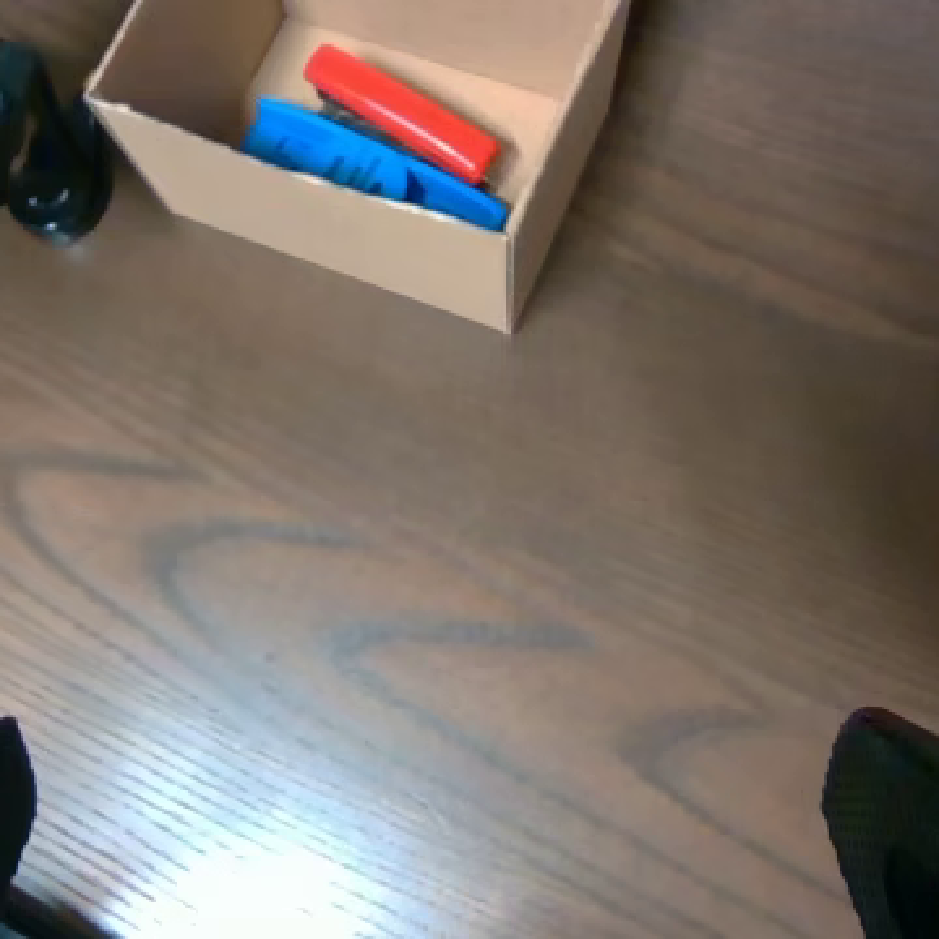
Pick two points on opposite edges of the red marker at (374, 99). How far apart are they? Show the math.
Actual span ≈ 10.3 cm
Opposite edges: (308, 61), (492, 166)
Apparent span = √((492 - 308)² + (166 - 61)²) = 212 px
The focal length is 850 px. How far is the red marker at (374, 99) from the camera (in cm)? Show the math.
Distance = focal length × actual span / apparent span = 850 × 10.3 / 212 = 41.3 cm
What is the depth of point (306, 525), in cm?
39.9
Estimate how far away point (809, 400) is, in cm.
39.0
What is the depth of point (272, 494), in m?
0.404
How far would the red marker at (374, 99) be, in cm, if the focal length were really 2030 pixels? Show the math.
Distance = focal length × actual span / apparent span = 2030 × 10.3 / 212 = 98.6 cm
